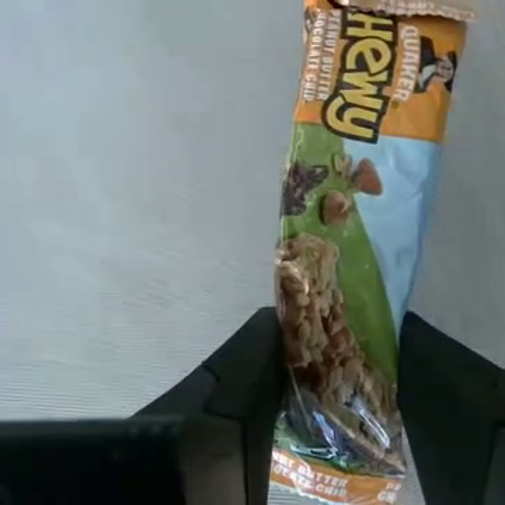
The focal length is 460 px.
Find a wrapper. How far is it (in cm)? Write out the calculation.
Location: (383, 49)
Opposite edges: (280, 237), (419, 255)
Apparent span = sqrt((419 - 280)^2 + (255 - 237)^2) = 140 px
Actual span: about 3.0 cm
Distance = focal length * actual span / apparent span = 460 * 3.0 / 140 = 9.9 cm
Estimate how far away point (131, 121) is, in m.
0.14
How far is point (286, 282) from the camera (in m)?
0.10
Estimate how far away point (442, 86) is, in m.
0.10
